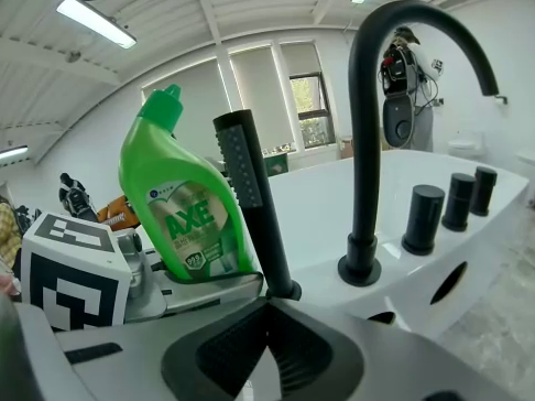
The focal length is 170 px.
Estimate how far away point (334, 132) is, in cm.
291.7
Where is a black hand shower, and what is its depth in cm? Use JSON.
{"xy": [250, 198], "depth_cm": 11.8}
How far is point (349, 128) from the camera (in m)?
2.750
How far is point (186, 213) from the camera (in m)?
0.120
